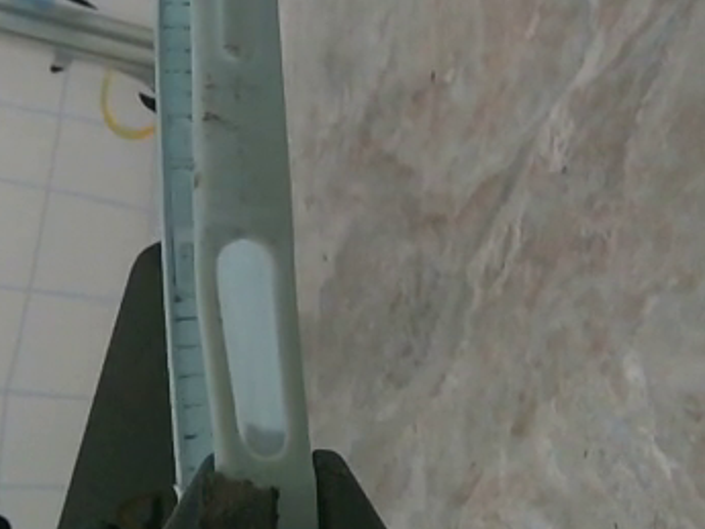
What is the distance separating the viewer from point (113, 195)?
70.4 centimetres

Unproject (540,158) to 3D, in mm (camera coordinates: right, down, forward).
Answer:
(69, -40, 303)

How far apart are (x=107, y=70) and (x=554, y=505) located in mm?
602

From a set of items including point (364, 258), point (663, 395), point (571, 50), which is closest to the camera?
point (663, 395)

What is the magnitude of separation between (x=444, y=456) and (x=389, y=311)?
7.6 cm

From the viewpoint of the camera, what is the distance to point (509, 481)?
0.963ft

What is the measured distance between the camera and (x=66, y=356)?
0.651m

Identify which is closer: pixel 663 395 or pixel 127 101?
pixel 663 395

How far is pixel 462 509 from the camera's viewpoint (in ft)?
1.028

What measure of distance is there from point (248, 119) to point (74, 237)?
2.071ft

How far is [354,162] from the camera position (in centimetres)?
43.2

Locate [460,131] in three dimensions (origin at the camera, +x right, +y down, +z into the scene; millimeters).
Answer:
(46, -58, 349)

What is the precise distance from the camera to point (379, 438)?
1.214 feet

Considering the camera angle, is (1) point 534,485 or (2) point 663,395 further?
(1) point 534,485

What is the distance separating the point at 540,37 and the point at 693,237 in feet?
0.358

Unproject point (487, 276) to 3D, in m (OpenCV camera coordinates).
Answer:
(0.051, 0.004, 0.320)

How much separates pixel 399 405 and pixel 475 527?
0.226 feet

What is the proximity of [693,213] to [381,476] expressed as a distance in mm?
184

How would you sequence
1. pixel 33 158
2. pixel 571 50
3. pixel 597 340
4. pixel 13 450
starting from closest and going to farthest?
pixel 597 340, pixel 571 50, pixel 13 450, pixel 33 158

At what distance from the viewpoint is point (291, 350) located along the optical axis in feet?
0.286

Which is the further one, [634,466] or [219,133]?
[634,466]

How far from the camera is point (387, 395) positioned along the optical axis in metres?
0.370

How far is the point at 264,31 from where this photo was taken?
9.1cm
